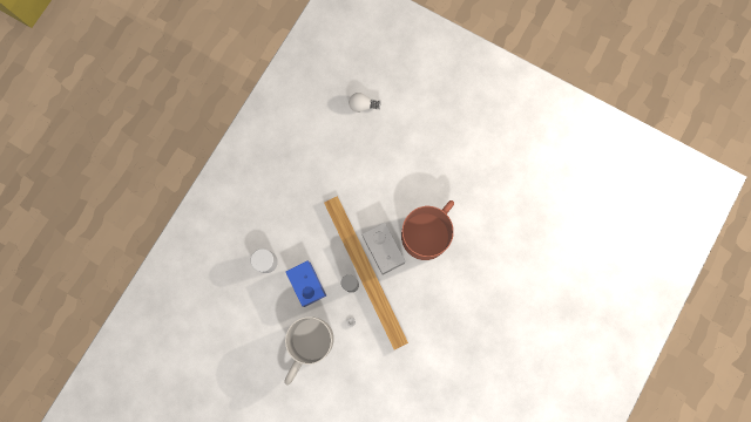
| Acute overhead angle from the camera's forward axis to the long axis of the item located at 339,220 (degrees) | 21 |
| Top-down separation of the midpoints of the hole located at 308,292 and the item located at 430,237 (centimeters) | 20.9 |
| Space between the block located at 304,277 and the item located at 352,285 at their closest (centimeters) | 3.1 |
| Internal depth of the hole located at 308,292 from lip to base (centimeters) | 1.1 |
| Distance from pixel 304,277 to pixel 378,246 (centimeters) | 12.6 |
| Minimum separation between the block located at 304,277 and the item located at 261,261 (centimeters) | 2.3 |
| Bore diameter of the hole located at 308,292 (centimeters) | 2.0 |
